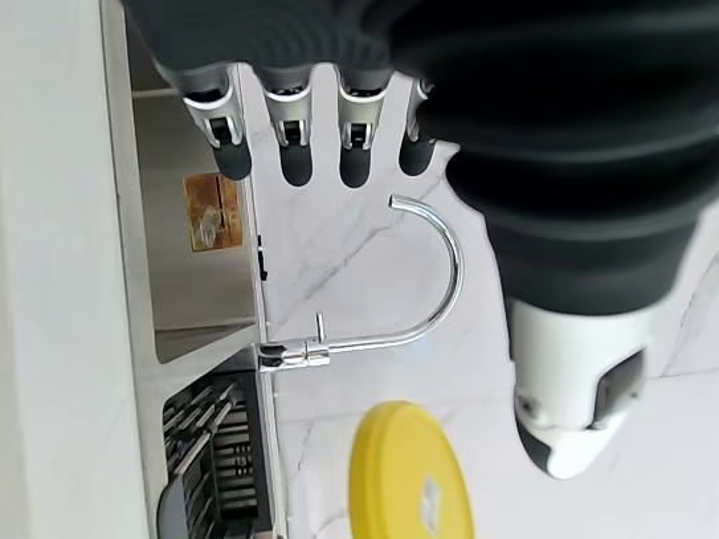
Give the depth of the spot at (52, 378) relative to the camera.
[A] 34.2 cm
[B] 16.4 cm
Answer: [B]
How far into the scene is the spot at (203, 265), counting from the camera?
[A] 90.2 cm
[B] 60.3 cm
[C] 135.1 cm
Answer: [B]
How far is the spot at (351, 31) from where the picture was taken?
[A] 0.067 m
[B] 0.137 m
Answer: [A]
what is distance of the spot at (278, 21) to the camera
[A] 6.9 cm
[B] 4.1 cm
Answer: [A]
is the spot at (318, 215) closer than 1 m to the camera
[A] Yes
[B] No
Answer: [A]
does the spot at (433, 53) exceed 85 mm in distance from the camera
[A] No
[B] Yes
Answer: [A]
